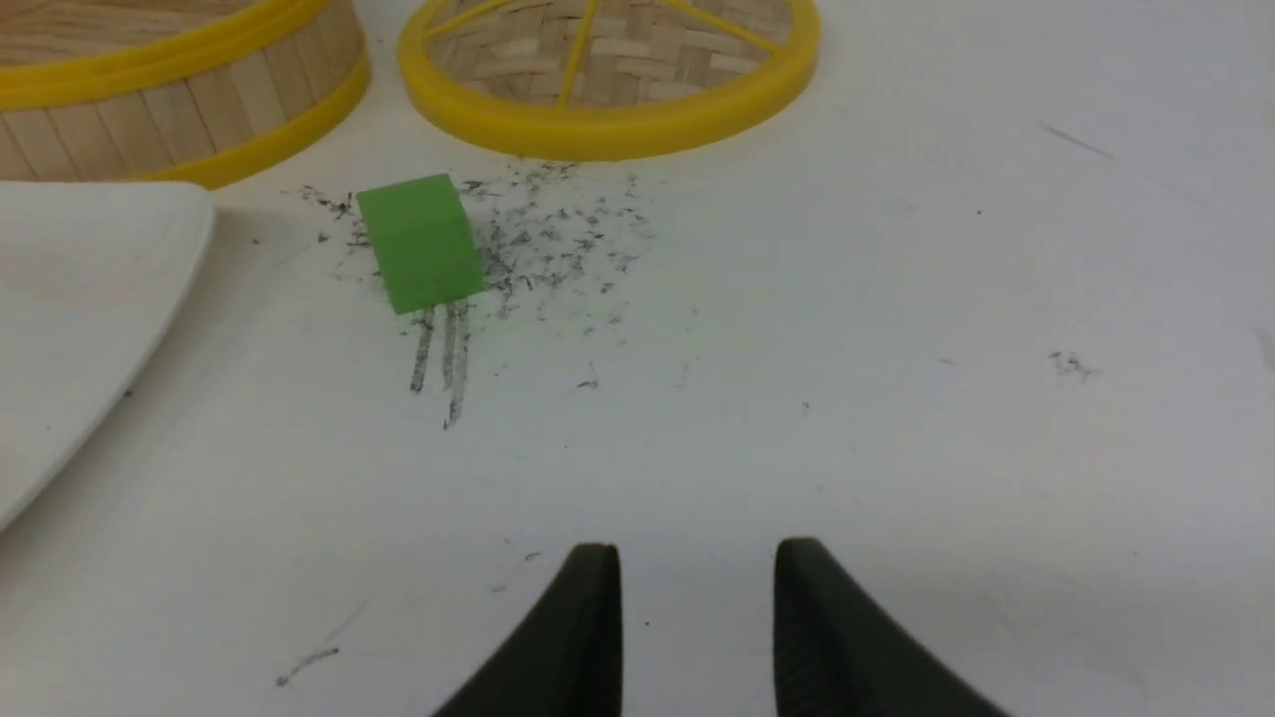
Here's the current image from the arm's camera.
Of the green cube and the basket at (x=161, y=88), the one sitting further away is the basket.
